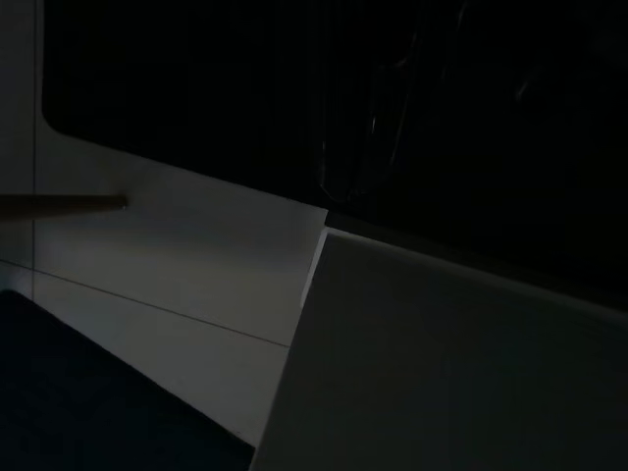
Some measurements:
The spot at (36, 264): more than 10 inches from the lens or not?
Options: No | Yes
Yes
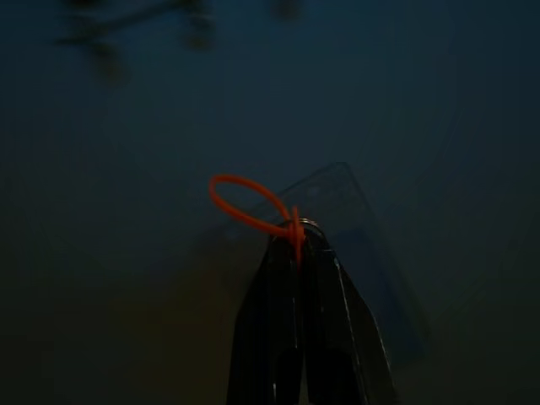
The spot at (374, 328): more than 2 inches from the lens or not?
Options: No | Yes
Yes
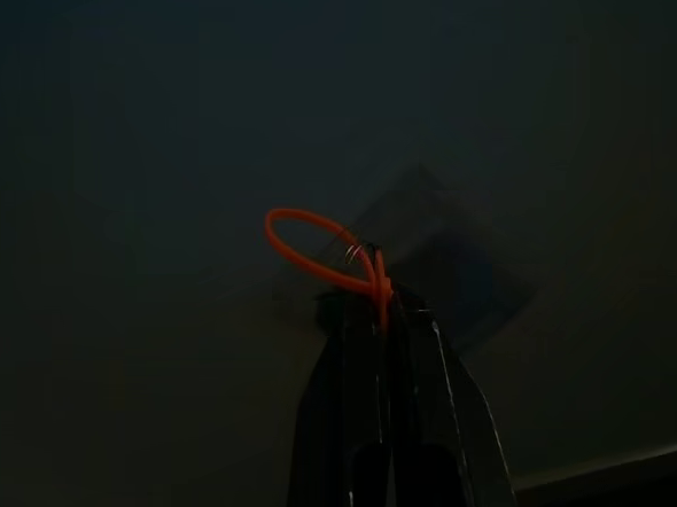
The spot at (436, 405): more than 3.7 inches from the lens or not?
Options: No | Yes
No
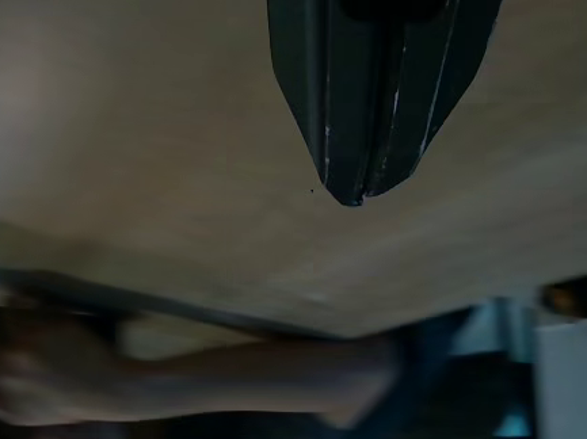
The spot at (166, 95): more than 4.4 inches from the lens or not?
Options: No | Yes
Yes
